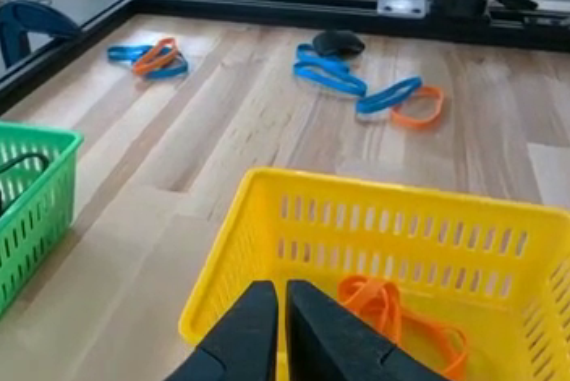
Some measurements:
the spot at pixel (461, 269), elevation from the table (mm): 21
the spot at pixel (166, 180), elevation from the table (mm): 0
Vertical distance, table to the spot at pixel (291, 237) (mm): 24
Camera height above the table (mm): 201
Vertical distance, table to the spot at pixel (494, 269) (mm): 23
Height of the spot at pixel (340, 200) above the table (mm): 48
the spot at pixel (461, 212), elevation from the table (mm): 51
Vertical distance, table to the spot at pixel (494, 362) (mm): 0
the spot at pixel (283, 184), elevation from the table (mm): 52
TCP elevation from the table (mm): 118
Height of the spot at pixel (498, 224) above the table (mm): 47
